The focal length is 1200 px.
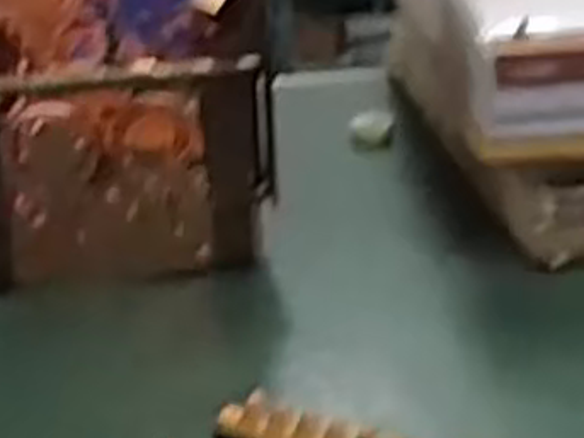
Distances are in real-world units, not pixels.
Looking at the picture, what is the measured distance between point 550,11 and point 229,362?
316 millimetres

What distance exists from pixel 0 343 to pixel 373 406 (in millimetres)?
545

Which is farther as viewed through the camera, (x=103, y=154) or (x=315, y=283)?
(x=315, y=283)

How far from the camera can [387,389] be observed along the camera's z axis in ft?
4.009

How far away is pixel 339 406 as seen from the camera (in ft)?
3.972

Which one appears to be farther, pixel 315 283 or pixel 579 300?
pixel 315 283

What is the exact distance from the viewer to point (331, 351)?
121.0 centimetres

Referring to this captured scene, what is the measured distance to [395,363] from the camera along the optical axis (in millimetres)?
1227

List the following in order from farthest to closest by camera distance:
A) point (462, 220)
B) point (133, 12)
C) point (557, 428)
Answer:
point (462, 220) → point (133, 12) → point (557, 428)

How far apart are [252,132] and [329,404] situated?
456mm

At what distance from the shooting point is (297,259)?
118.0 cm

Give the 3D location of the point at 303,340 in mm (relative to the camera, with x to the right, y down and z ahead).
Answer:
(11, 120, 1206)

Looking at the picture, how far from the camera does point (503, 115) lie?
0.776 meters

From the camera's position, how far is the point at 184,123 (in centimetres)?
79.5

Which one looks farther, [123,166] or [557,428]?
[123,166]

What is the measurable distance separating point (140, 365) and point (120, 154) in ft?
0.541

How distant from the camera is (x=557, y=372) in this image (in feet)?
2.392

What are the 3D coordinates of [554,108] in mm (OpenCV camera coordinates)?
(165, -70, 778)

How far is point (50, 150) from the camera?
79.5 cm

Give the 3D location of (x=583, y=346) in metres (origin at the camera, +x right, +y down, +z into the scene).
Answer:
(0.175, 0.077, 0.753)

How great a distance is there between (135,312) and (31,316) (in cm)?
7.0

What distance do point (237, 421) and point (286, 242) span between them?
601 mm

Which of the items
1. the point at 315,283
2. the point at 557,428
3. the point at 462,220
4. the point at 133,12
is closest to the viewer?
the point at 557,428
